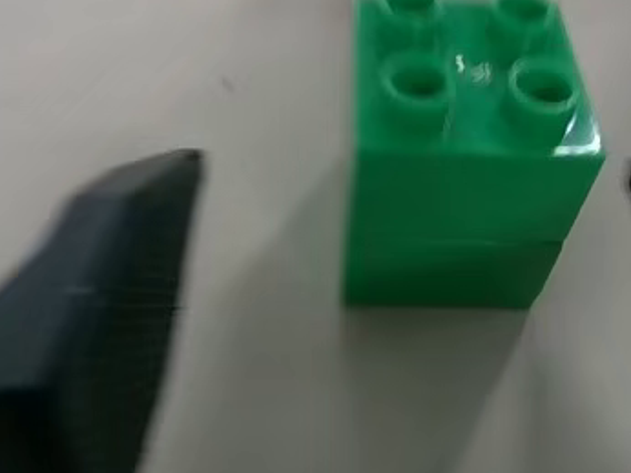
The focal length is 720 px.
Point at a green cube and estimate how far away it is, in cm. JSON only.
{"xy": [480, 148], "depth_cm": 9.3}
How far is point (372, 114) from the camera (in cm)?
9.6
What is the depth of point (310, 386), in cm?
10.5
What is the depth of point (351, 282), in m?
0.111
